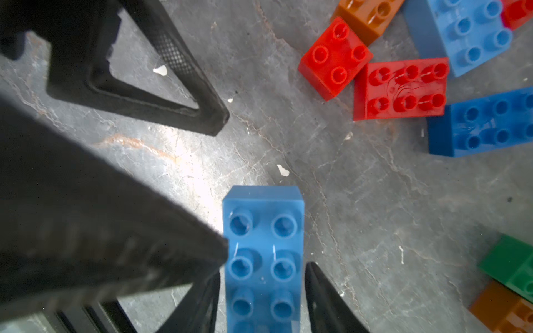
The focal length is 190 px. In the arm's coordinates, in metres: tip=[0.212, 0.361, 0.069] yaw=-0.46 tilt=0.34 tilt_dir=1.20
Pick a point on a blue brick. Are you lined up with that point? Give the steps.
Blue brick: pixel (263, 253)
Where the gripper would land: (262, 272)
Gap right in the image ≈ 0.001 m
Gap up in the image ≈ 0.021 m
Image right, in the arm's axes = (cos(yaw), sin(yaw)) = (cos(-0.46), sin(-0.46)) = (0.896, -0.444)
Image up, in the arm's axes = (-sin(yaw), cos(yaw)) = (0.444, 0.896)
Move = gap right * image right + gap up * image up = 0.001 * (0.896, -0.444) + 0.021 * (0.444, 0.896) = (0.010, 0.018) m
Goal = tip + move = (0.212, 0.361) + (0.010, 0.018) = (0.222, 0.379) m
Distance to move = sqrt(0.010^2 + 0.018^2) = 0.021 m
Lined up (within 0.02 m)? 0.021 >= 0.02, so no
